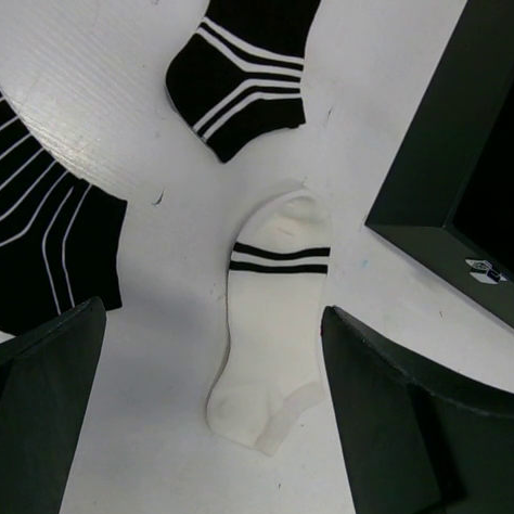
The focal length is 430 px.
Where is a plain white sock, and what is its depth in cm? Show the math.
Position in the image: (268, 384)
Opposite edges: (257, 449), (299, 190)
Apparent size = sqrt((299 - 257)^2 + (449 - 190)^2) = 262 px
Real size ≈ 19.4 cm
Depth = focal length * real size / apparent size = 430 * 19.4 / 262 = 31.8 cm
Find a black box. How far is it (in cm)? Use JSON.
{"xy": [477, 200], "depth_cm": 33.7}
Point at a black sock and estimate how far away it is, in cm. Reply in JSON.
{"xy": [234, 78], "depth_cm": 27.9}
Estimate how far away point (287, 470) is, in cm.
33.7
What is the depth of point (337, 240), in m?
0.332
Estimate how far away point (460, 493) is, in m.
0.064
